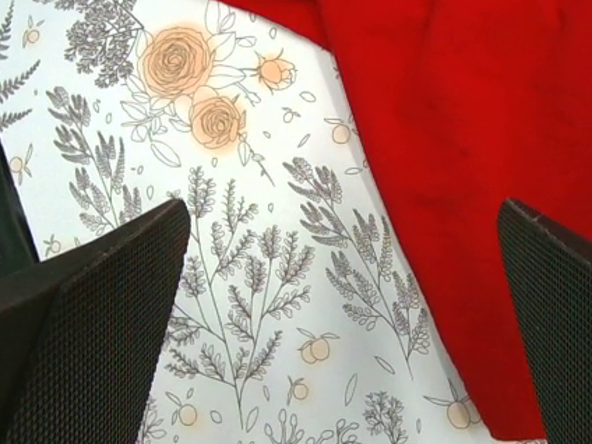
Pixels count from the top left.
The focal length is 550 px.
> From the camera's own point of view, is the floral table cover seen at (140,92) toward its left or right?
left
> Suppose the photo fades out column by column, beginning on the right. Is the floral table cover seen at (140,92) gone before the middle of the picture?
no
